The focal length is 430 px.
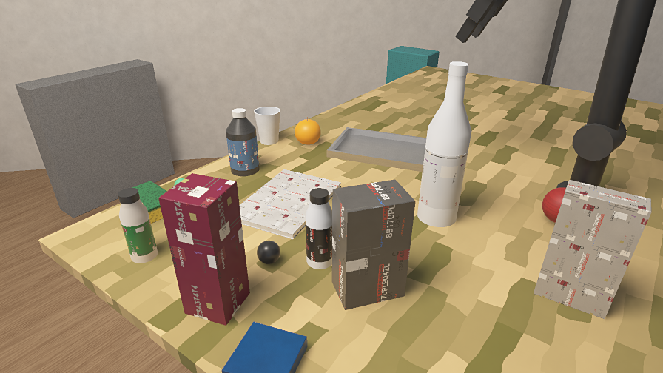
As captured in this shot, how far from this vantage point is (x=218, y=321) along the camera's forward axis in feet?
1.998

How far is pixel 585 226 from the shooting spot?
58.1cm

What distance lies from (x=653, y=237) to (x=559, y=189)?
0.188m

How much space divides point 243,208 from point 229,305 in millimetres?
282

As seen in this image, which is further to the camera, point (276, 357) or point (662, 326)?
point (662, 326)

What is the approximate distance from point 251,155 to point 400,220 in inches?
19.73

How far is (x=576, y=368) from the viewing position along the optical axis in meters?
0.549

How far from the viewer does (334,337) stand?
23.30 inches

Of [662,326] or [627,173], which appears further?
[627,173]

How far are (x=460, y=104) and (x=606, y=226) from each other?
0.289 meters

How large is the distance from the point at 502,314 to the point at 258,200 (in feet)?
1.647

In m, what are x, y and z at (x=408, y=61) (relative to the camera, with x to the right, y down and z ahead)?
(0.370, -0.603, 2.074)

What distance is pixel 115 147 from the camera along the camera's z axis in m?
2.576

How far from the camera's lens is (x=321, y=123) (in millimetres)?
1301

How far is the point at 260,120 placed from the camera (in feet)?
3.670

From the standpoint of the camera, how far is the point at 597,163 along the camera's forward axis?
2.696 ft

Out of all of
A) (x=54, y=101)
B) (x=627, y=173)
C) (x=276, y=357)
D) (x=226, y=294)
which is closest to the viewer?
(x=276, y=357)

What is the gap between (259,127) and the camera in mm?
1137

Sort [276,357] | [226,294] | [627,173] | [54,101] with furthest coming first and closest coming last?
[54,101] > [627,173] > [226,294] > [276,357]

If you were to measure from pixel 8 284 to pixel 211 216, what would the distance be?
2.063 metres

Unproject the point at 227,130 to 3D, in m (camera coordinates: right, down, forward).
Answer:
(-0.233, -0.125, 0.963)

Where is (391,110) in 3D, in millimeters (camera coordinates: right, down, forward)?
(195, -248, 1402)
